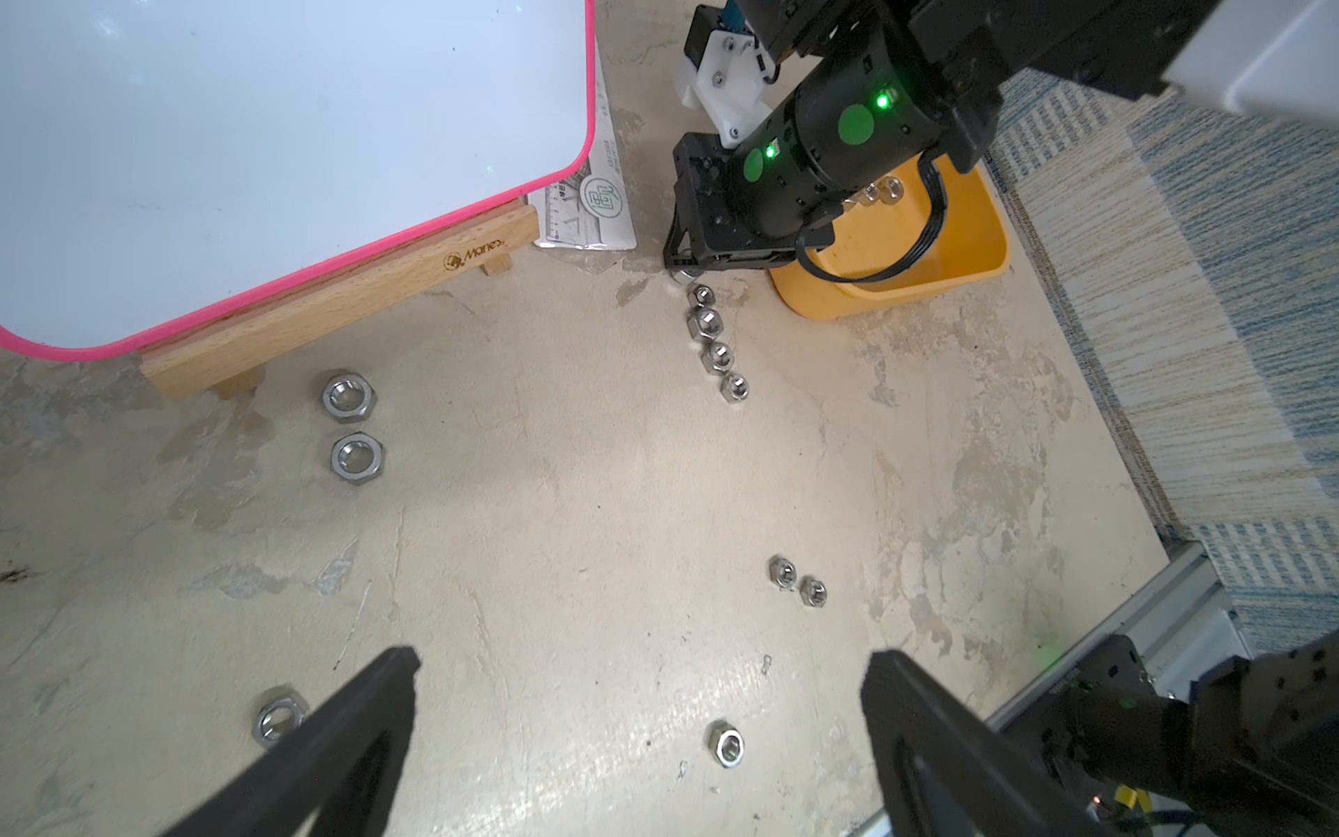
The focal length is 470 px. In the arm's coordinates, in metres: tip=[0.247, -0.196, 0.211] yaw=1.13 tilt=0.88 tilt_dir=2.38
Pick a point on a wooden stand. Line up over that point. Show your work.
Wooden stand: pixel (216, 356)
Where the gripper would land: (529, 620)
Error right in the image: about -0.146 m
Error up in the image: about 0.103 m
Image right, in the arm's axes = (cos(yaw), sin(yaw)) = (cos(1.13), sin(1.13)) = (0.427, 0.904)
Image up, in the arm's axes = (-sin(yaw), cos(yaw)) = (-0.904, 0.427)
Move = error right * image right + error up * image up = -0.146 * (0.427, 0.904) + 0.103 * (-0.904, 0.427) = (-0.155, -0.088) m
New position = tip + move = (0.247, -0.196) + (-0.155, -0.088) = (0.092, -0.284) m
Distance to move = sqrt((-0.155)^2 + (-0.088)^2) = 0.178 m
Lined up before moving (within 0.02 m)? 0.178 >= 0.02, so no
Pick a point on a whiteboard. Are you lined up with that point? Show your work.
Whiteboard: pixel (225, 141)
Where the gripper would land: (529, 620)
Error right in the image: about -0.140 m
Error up in the image: about 0.163 m
Image right, in the arm's axes = (cos(yaw), sin(yaw)) = (cos(1.13), sin(1.13)) = (0.427, 0.904)
Image up, in the arm's axes = (-sin(yaw), cos(yaw)) = (-0.904, 0.427)
Move = error right * image right + error up * image up = -0.140 * (0.427, 0.904) + 0.163 * (-0.904, 0.427) = (-0.207, -0.057) m
New position = tip + move = (0.247, -0.196) + (-0.207, -0.057) = (0.040, -0.253) m
Distance to move = sqrt((-0.207)^2 + (-0.057)^2) = 0.215 m
Lined up (within 0.02 m)? 0.215 >= 0.02, so no
